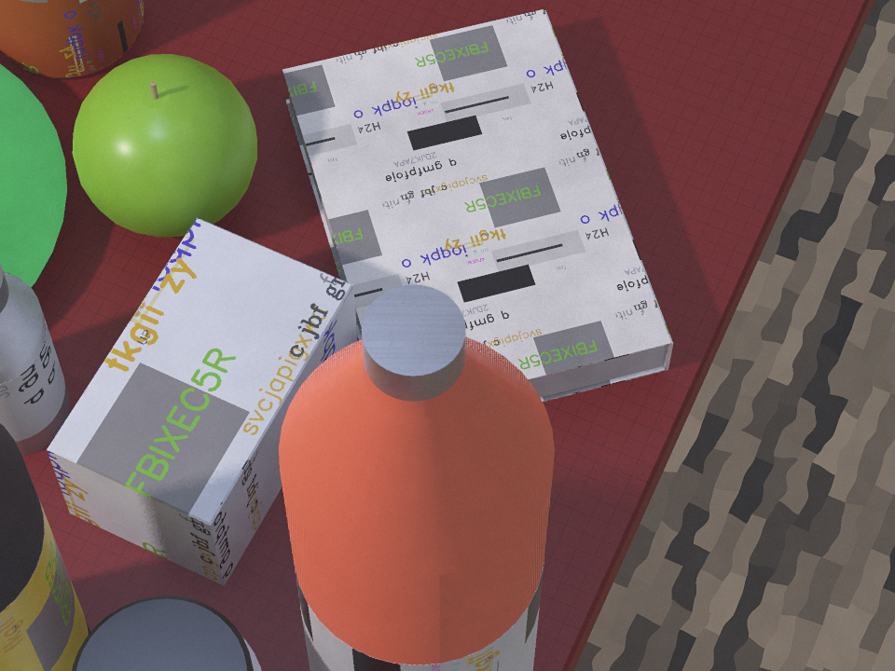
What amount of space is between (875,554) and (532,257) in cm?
102.7

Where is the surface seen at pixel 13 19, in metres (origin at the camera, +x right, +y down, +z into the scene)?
(-0.200, -0.146, 1.013)

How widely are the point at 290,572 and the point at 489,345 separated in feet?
0.429

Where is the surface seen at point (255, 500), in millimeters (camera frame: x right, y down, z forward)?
(-80, 69, 918)

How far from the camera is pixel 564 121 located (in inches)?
39.77

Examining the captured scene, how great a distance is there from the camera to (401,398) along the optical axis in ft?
2.090

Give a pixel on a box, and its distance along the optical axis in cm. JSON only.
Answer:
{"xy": [200, 400], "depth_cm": 89.7}

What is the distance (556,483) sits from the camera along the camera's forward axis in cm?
95.0

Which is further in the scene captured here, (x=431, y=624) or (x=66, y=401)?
(x=66, y=401)

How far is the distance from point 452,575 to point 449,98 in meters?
0.382

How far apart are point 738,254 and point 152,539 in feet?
0.977

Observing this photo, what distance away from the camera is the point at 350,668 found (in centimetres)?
77.0

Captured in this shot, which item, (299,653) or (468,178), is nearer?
(299,653)

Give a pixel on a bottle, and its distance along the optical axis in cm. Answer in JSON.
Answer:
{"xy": [418, 497], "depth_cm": 66.2}

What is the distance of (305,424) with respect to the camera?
68.4 cm

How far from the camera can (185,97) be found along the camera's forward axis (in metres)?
0.957

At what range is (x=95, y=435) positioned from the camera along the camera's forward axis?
35.01 inches

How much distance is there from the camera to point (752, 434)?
197.5 centimetres
